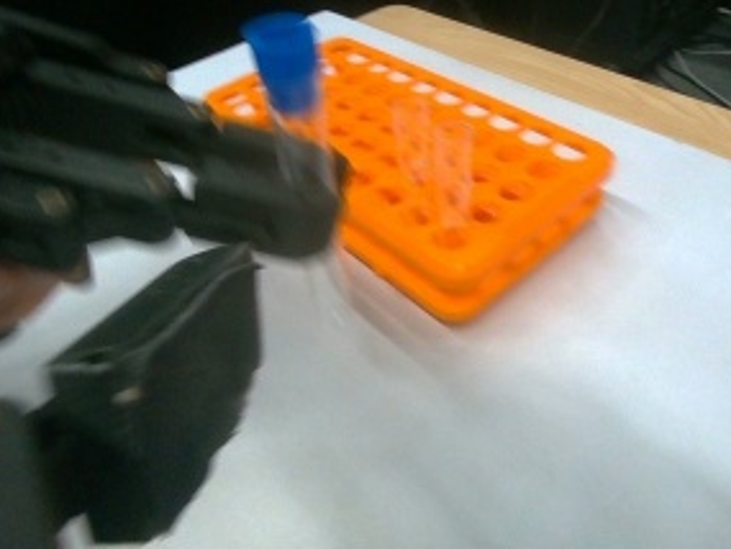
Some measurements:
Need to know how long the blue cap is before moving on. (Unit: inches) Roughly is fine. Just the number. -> 1
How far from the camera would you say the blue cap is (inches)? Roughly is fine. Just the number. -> 5
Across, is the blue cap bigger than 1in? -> no
